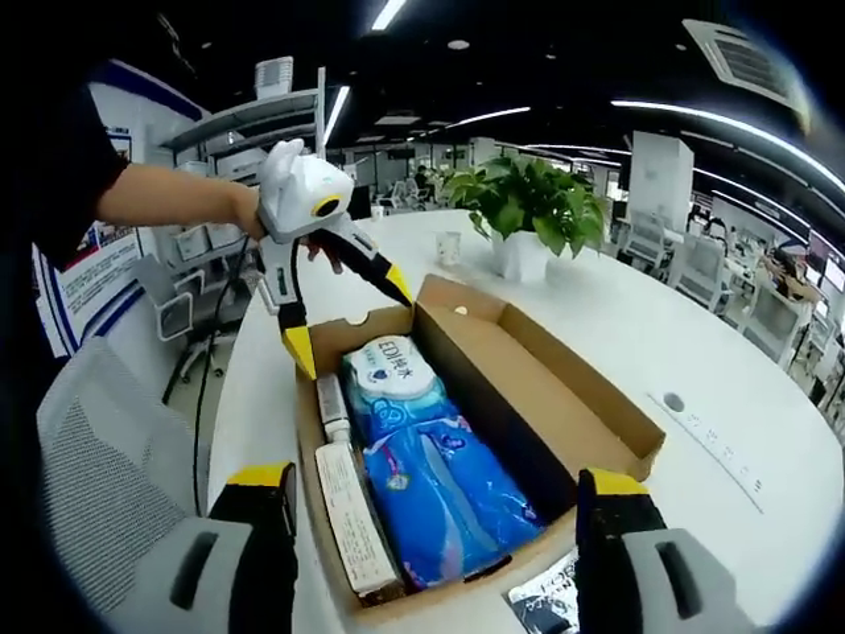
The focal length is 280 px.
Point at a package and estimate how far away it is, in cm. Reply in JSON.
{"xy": [394, 390], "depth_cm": 25.1}
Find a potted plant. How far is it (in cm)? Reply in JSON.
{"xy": [538, 208], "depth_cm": 49.9}
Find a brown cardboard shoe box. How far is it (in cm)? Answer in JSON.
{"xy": [552, 419], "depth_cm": 21.5}
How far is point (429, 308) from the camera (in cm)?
33.9
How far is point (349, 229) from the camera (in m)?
0.257
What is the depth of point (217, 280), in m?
1.770
